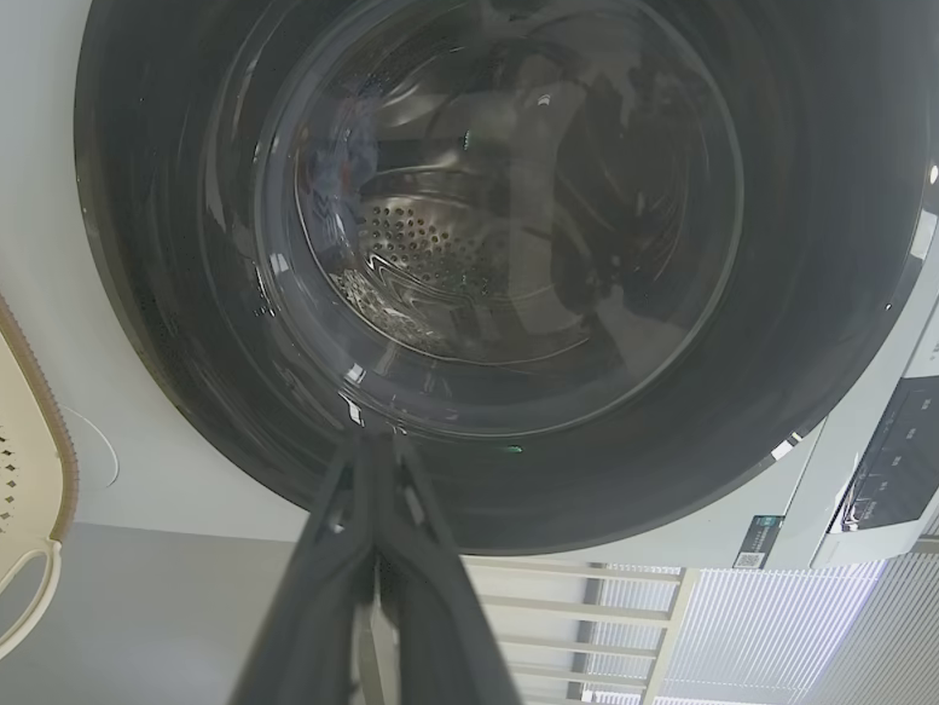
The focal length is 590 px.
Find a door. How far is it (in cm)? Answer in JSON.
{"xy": [827, 167], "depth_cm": 27.0}
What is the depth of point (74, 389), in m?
0.462
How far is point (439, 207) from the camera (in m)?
0.362
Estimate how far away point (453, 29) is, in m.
0.306
